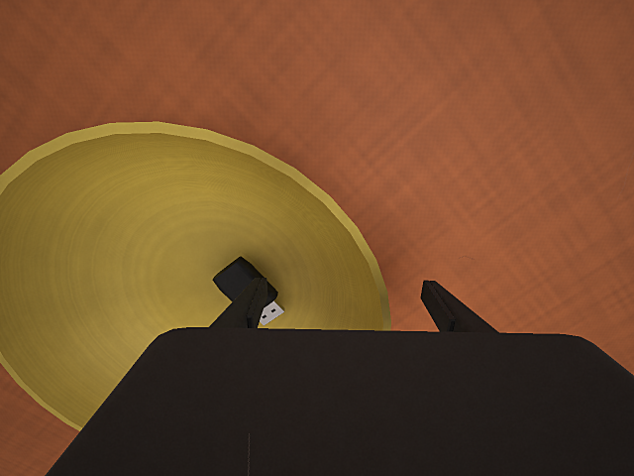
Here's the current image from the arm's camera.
- So how far away from us is the bowl located at (155, 251) in this picture? Answer in a sentence.
- The bowl located at (155, 251) sits 133 mm from the camera.
- distance camera the plug located at (240, 280)
Answer in a sentence.
- In this image, the depth of the plug located at (240, 280) is roughly 130 mm.
- Let me know the depth of the surface at (280, 282). Answer in a sentence.
- The distance from the camera to the surface at (280, 282) comes out to 140 mm.
- The bowl located at (155, 251) to the plug located at (240, 280), how far? Answer in a sentence.
- The distance from the bowl located at (155, 251) to the plug located at (240, 280) is 45 mm.
- Where along the depth axis is the surface at (289, 36), counting from the camera? Answer in a sentence.
- The depth of the surface at (289, 36) is 105 mm.
- Nearer to camera: the surface at (598, 61), or the surface at (42, 473)? Answer in a sentence.
- Checking the surface at (598, 61) against the surface at (42, 473), the one with less depth is the surface at (598, 61).
- Estimate how far from the lens the surface at (548, 248) is. Answer in a sentence.
- The photo places the surface at (548, 248) at a depth of 137 mm.
- Depth estimate for the surface at (560, 47), please. Answer in a sentence.
- The surface at (560, 47) appears at a camera distance of 106 mm.
